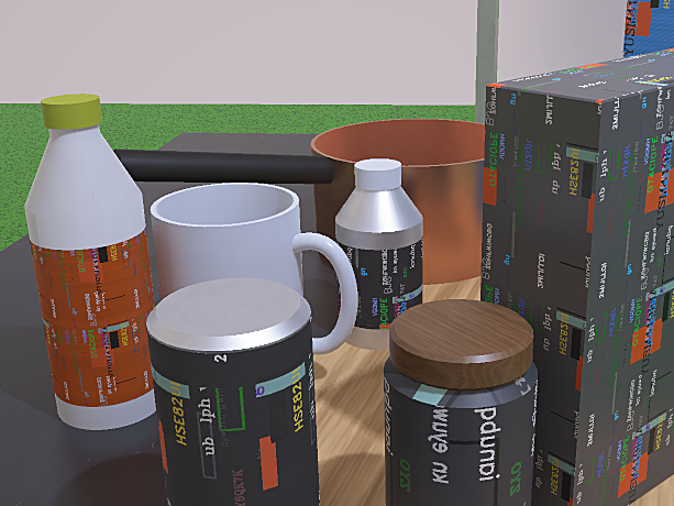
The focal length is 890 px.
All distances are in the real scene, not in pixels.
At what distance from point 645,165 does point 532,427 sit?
0.115 metres

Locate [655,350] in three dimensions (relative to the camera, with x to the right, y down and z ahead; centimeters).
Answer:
(14.4, 4.4, 39.9)

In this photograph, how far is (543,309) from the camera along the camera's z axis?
0.373 m

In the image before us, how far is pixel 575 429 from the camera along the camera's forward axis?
37.5 cm

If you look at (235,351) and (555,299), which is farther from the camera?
(555,299)

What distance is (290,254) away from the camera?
50.9cm

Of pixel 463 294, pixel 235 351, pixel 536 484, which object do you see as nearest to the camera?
pixel 235 351

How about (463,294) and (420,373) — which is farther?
(463,294)

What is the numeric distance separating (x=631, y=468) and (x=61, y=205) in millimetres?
310

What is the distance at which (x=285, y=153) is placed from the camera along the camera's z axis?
3.593ft

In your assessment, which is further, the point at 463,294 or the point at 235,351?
the point at 463,294

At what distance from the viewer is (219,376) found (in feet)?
1.085

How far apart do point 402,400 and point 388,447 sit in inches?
1.21

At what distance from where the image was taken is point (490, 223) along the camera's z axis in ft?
1.263

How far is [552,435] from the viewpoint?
0.387 meters

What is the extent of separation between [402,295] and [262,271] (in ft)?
0.384

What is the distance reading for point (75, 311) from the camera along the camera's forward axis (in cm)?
47.7

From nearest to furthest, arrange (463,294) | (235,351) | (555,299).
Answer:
1. (235,351)
2. (555,299)
3. (463,294)

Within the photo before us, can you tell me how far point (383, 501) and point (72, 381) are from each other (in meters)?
0.188

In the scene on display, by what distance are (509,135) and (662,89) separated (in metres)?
0.061

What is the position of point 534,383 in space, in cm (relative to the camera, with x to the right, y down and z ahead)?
(8.0, 5.3, 35.7)

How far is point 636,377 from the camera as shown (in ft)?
1.294

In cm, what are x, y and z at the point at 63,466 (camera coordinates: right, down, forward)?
(-14.5, 11.3, 46.8)
